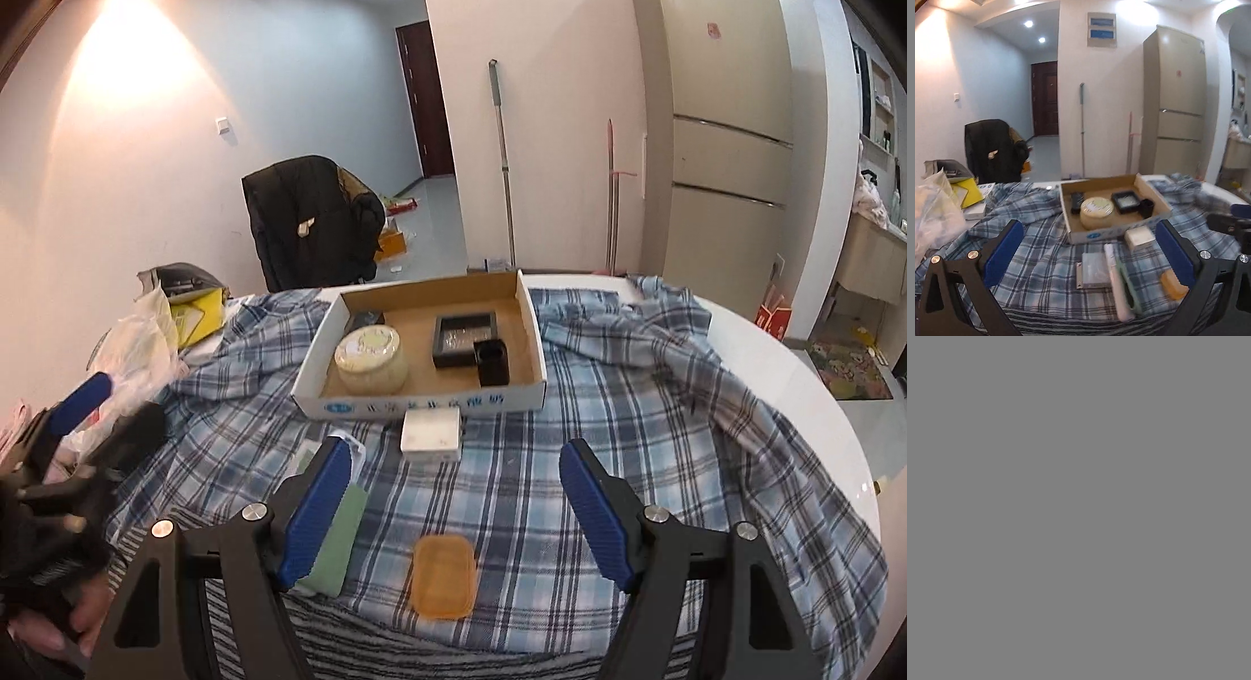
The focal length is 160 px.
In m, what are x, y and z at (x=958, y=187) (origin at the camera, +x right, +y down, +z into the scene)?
(-0.418, 0.061, 0.408)

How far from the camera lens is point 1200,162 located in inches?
59.57

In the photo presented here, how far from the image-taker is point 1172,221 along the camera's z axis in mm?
333

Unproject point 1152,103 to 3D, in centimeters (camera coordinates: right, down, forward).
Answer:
(64.4, -61.6, 129.9)

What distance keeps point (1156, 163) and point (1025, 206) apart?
1.29m

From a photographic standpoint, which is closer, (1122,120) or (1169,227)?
(1169,227)

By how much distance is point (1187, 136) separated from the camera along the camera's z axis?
4.004 feet

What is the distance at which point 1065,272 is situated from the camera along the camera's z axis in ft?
0.75

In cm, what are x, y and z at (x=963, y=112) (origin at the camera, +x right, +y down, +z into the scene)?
(-153.3, -72.1, 151.0)

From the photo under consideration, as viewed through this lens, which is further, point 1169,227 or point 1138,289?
point 1138,289

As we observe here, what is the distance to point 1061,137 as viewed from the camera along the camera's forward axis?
1761mm

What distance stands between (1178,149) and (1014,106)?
318.0cm

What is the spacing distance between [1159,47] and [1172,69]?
218 mm

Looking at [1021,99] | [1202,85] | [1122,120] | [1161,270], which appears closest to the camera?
[1161,270]

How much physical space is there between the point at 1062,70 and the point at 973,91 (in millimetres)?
1317

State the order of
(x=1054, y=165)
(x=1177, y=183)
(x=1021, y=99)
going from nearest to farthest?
1. (x=1177, y=183)
2. (x=1054, y=165)
3. (x=1021, y=99)

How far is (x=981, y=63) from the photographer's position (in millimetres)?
1627

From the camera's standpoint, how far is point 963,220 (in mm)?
256

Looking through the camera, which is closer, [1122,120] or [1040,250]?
[1040,250]

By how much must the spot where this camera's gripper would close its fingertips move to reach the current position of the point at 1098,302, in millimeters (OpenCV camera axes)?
(15, 161, 46)

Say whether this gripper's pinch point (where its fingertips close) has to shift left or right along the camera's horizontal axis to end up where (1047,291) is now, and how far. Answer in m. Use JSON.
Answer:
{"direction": "left", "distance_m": 0.065}

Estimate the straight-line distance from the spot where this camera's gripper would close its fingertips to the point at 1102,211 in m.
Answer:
0.19

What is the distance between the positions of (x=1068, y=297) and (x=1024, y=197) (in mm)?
279

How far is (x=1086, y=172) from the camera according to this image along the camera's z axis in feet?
6.30

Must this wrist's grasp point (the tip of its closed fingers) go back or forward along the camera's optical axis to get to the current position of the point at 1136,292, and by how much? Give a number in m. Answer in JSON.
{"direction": "forward", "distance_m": 0.054}

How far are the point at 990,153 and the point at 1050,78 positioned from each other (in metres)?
3.35

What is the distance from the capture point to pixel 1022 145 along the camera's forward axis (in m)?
1.42
